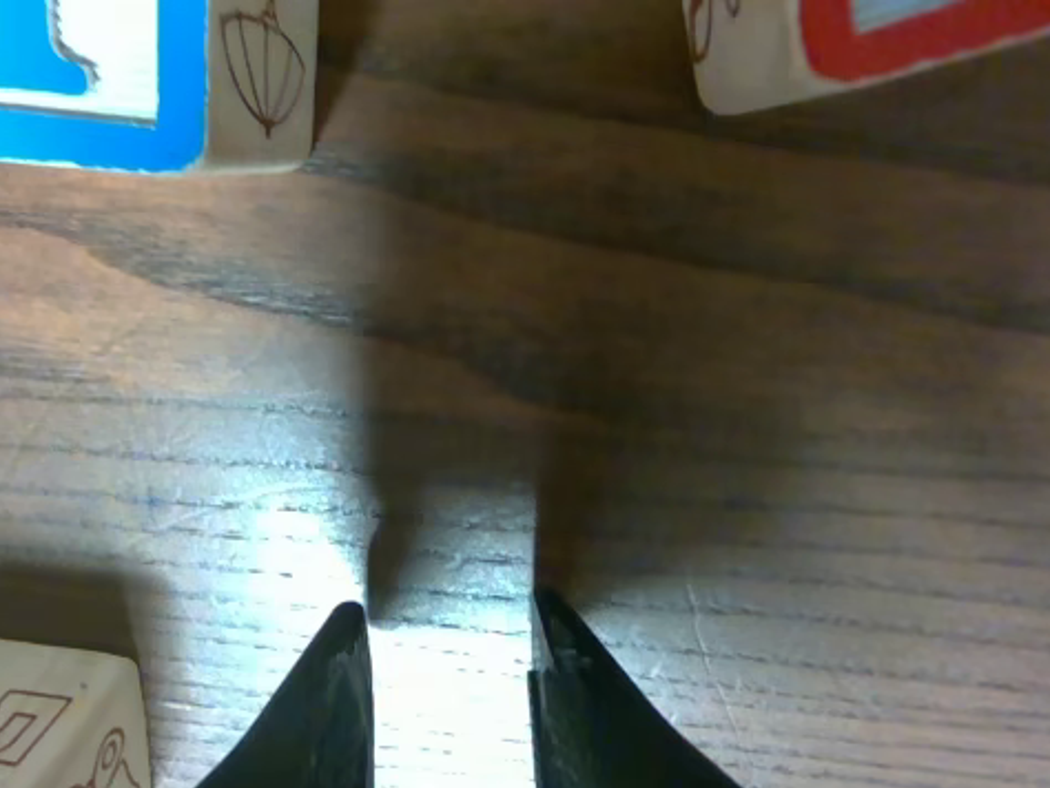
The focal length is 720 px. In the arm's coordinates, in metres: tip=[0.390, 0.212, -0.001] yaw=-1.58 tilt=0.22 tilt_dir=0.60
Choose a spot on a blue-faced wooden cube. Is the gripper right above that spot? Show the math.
Blue-faced wooden cube: pixel (91, 85)
Where the gripper would land: (432, 627)
Gap right in the image ≈ -0.023 m
Gap up in the image ≈ 0.067 m
Image right, in the arm's axes = (cos(yaw), sin(yaw)) = (cos(-1.58), sin(-1.58)) = (-0.009, -1.000)
Image up, in the arm's axes = (-sin(yaw), cos(yaw)) = (1.000, -0.009)
Move = gap right × image right + gap up × image up = -0.023 × (-0.009, -1.000) + 0.067 × (1.000, -0.009) = (0.067, 0.022) m
Target = tip + move = (0.390, 0.212) + (0.067, 0.022) = (0.457, 0.234) m
Distance to move = √(0.067² + 0.022²) = 0.071 m
Lined up (within 0.02 m)? 0.071 ≥ 0.02, so no
